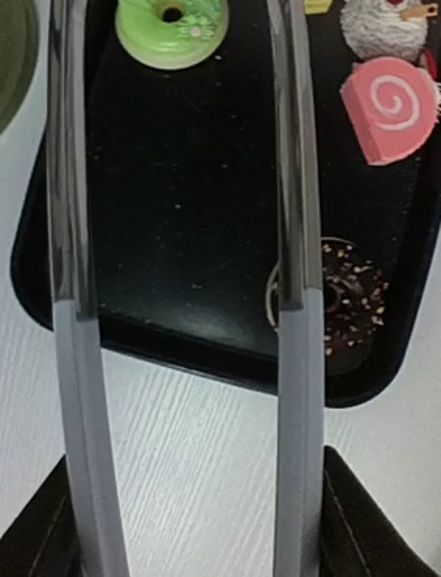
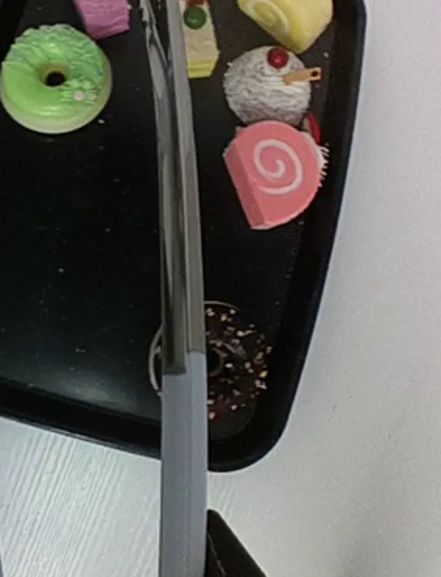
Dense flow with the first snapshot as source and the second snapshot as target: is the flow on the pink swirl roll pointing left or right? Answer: left
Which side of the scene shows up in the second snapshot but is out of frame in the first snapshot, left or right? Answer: right
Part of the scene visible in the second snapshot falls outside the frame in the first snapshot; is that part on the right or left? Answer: right
